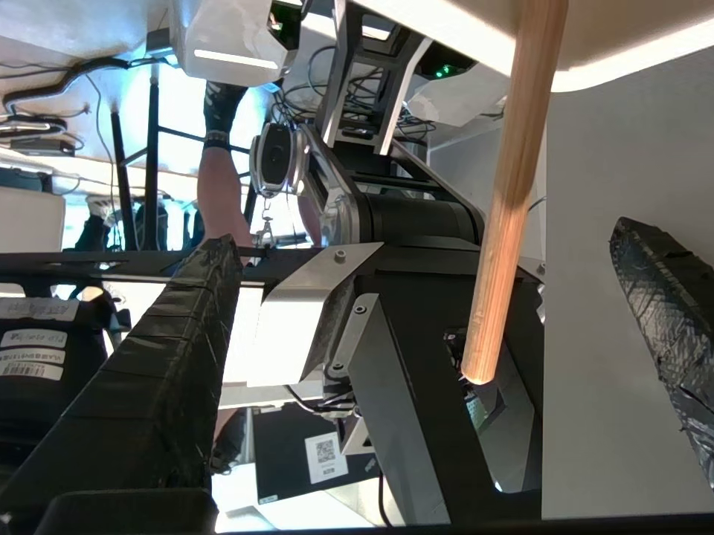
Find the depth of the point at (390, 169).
30.0 in

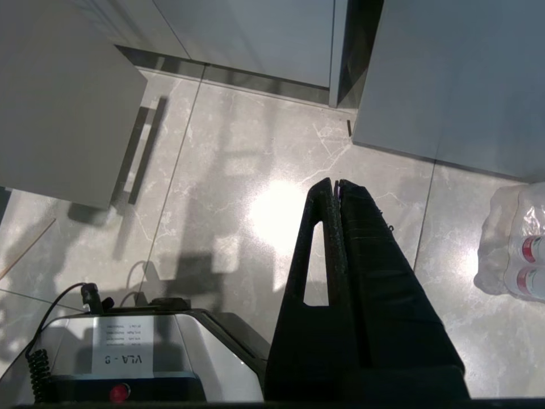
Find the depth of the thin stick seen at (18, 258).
36.8 in

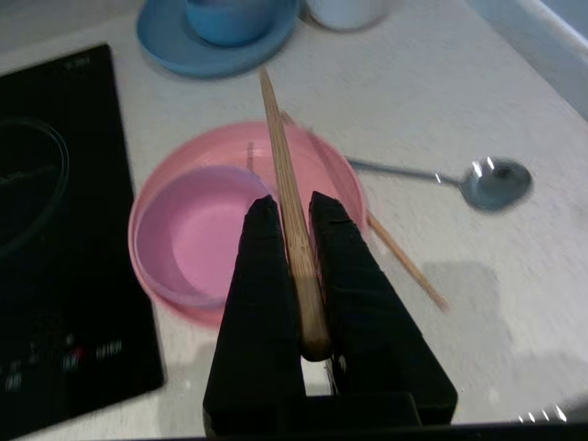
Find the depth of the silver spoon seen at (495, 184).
14.1 in

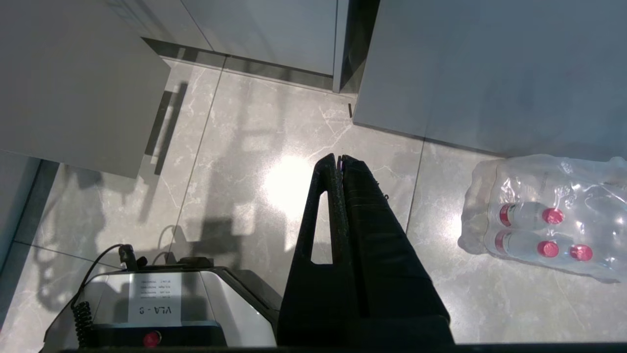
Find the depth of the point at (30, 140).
20.2 in

